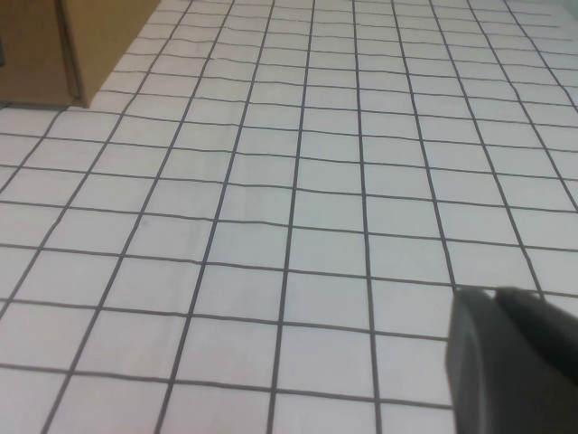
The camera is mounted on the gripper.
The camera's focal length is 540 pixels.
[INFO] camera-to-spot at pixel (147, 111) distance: 0.444 m
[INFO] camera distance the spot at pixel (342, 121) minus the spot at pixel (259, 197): 0.081 m
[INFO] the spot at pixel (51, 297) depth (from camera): 0.292 m
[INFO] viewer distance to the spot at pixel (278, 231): 0.337 m
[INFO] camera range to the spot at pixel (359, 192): 0.372 m
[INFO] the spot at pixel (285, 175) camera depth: 0.383 m
